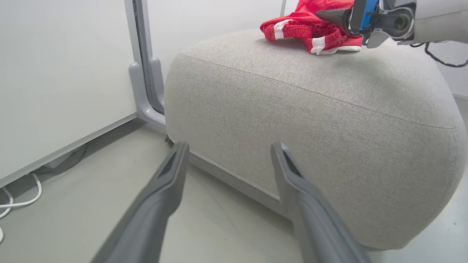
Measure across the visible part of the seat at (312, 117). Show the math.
True size ≈ 52.7 cm
Edges: (173, 60), (460, 178)
Size in pixels = sqrt((460 - 173)^2 + (178 - 60)^2) = 310 px
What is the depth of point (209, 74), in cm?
40.8
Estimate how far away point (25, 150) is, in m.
0.483
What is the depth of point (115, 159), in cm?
64.8
